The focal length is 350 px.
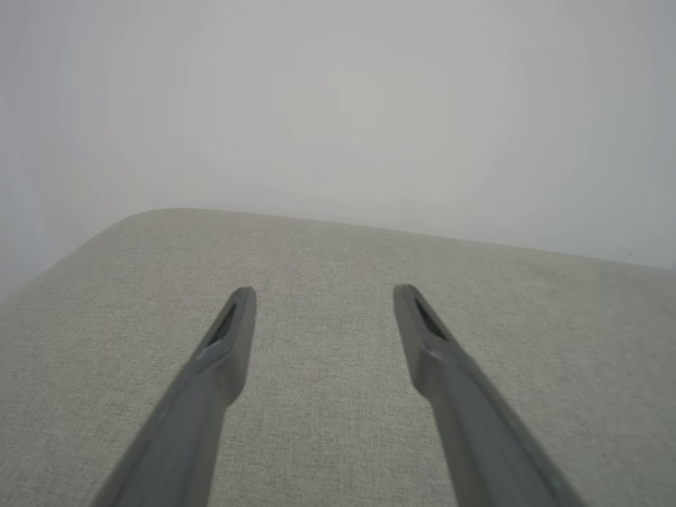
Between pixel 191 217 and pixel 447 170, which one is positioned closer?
pixel 191 217

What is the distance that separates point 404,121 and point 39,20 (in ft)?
2.052

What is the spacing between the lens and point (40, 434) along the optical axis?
0.197 metres

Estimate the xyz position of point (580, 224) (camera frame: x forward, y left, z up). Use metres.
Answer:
(0.685, -0.478, 0.056)

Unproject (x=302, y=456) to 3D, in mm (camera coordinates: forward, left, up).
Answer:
(209, 21, -122)

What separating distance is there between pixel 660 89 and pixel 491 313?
1.871 ft

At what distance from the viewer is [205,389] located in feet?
0.233

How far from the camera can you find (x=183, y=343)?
0.266m

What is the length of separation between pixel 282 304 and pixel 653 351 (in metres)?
0.339

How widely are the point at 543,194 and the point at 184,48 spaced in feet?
2.243

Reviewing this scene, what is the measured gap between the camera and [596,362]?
0.291 metres

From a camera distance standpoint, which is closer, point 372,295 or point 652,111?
point 372,295

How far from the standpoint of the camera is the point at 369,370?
0.263 m

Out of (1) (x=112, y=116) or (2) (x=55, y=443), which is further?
(1) (x=112, y=116)

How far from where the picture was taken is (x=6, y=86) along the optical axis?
0.563m

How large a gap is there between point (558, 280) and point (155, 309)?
430mm

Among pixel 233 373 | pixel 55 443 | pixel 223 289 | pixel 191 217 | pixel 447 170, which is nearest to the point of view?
pixel 233 373

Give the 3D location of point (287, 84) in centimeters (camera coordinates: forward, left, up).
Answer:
(56.7, 8.4, 28.2)

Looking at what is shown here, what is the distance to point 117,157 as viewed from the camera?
62.5 cm

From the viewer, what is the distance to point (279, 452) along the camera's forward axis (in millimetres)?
209

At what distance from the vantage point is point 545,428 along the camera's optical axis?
236mm

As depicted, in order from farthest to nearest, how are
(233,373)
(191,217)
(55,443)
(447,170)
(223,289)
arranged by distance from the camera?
(447,170) → (191,217) → (223,289) → (55,443) → (233,373)

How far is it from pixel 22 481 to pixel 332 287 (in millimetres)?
255
